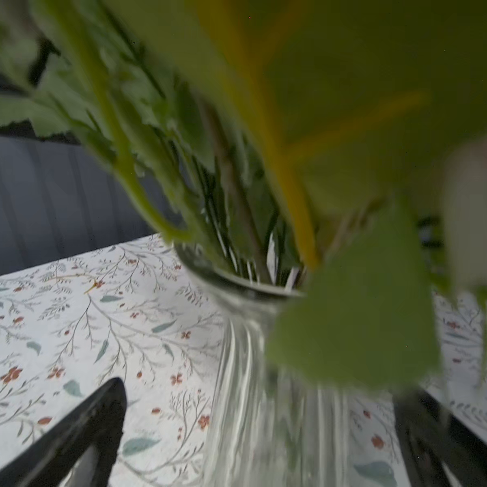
[INFO] the leaf at (x=376, y=470) left or right of hand: Right.
[INFO] end effector advance needed to reach the leaf at (x=376, y=470): 5.9 centimeters.
[INFO] TCP vertical move in camera frame for the leaf at (x=376, y=470): Down.
